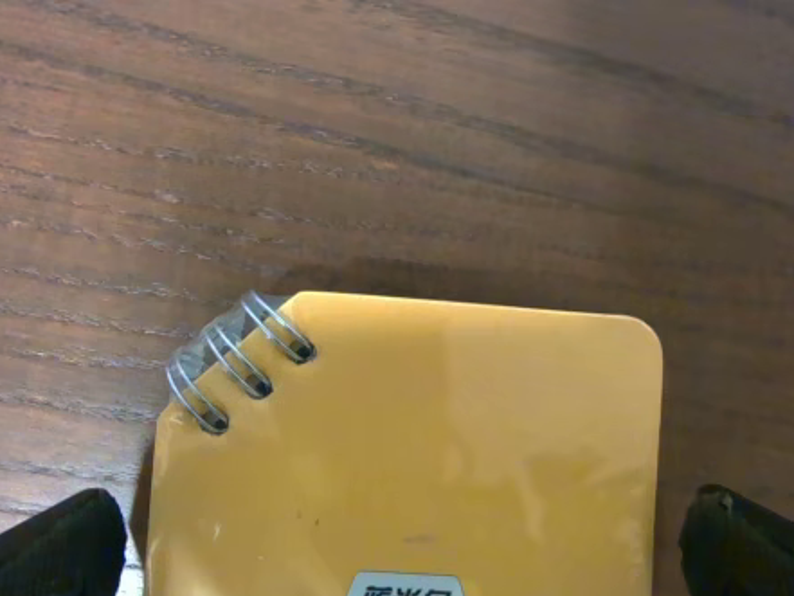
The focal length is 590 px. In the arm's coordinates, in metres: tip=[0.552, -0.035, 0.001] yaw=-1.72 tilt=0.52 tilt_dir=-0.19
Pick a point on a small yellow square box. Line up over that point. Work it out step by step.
Small yellow square box: pixel (418, 487)
Where the gripper would land: (393, 535)
Gap right in the image ≈ 0.004 m
Gap up in the image ≈ 0.009 m
Image right, in the arm's axes = (cos(yaw), sin(yaw)) = (cos(-1.72), sin(-1.72)) = (-0.149, -0.989)
Image up, in the arm's axes = (-sin(yaw), cos(yaw)) = (0.989, -0.149)
Move = gap right · image right + gap up · image up = 0.004 · (-0.149, -0.989) + 0.009 · (0.989, -0.149) = (0.008, -0.005) m
New position = tip + move = (0.552, -0.035) + (0.008, -0.005) = (0.560, -0.040) m
Length of the move = √(0.008² + (-0.005)²) = 0.009 m
Lined up already (within 0.02 m)? 0.009 < 0.02, so yes
